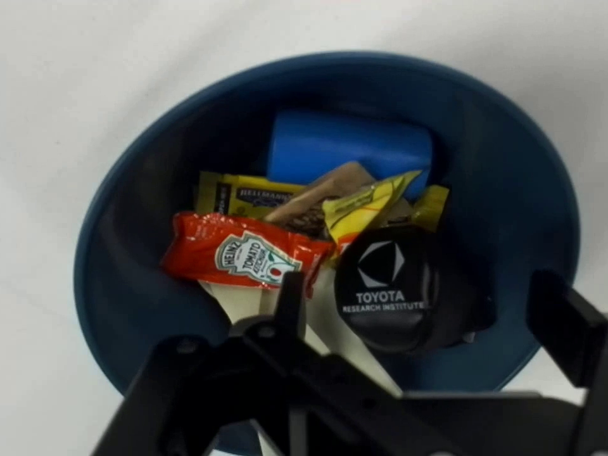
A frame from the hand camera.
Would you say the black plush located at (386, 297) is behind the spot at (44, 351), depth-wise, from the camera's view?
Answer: no
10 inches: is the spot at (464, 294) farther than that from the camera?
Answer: no
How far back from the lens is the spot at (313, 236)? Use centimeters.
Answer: roughly 18.3 centimeters
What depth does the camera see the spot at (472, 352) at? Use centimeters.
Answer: roughly 20.0 centimeters
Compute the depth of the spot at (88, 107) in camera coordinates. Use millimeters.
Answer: roughly 184 millimeters
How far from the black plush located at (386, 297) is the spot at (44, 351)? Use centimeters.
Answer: roughly 18.2 centimeters
